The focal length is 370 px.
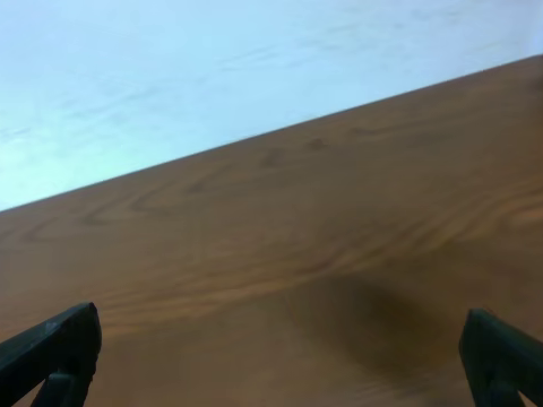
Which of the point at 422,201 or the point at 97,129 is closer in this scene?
the point at 422,201

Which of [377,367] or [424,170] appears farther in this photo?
[424,170]

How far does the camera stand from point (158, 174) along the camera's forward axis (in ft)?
2.255

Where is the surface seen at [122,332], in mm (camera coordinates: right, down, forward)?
(-188, 164, 467)

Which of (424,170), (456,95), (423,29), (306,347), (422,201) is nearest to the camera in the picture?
(306,347)

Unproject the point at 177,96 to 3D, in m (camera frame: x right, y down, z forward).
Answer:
(-0.158, -0.179, 0.616)

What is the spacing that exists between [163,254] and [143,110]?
0.837ft

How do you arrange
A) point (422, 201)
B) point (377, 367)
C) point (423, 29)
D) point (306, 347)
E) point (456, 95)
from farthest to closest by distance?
1. point (456, 95)
2. point (423, 29)
3. point (422, 201)
4. point (306, 347)
5. point (377, 367)

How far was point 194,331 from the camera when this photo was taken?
444 millimetres

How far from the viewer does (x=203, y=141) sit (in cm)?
68.1

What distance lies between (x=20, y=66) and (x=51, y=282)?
1.086 feet

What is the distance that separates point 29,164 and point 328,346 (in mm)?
620

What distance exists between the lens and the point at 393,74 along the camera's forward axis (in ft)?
2.060

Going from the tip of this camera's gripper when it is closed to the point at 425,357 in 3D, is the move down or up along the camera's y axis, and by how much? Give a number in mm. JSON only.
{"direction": "down", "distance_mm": 119}

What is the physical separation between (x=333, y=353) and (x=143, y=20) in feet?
1.692

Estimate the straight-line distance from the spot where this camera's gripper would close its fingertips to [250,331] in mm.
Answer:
351

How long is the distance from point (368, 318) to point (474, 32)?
0.509m

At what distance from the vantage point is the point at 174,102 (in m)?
0.622

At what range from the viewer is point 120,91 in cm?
60.1

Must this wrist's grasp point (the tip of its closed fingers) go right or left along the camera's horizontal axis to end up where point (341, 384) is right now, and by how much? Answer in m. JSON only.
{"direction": "right", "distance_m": 0.067}

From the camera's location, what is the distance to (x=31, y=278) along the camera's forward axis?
22.69 inches

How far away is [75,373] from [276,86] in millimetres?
589

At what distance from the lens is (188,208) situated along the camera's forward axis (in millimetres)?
601

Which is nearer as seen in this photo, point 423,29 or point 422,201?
point 422,201

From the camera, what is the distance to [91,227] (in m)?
0.629

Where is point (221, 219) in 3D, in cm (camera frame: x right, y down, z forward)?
(-7.7, 2.5, 56.6)

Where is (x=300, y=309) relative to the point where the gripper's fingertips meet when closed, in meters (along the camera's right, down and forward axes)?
(0.032, 0.090, 0.336)
